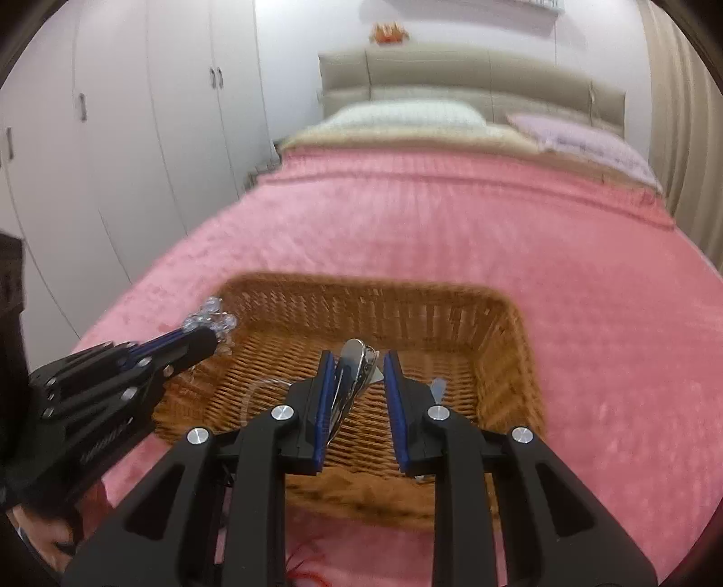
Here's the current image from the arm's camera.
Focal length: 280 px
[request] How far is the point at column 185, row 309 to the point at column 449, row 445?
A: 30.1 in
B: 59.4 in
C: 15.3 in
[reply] C
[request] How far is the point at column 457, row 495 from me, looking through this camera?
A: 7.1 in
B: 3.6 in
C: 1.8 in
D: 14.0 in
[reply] C
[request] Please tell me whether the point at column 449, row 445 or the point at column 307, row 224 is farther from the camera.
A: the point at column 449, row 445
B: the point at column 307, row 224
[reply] B
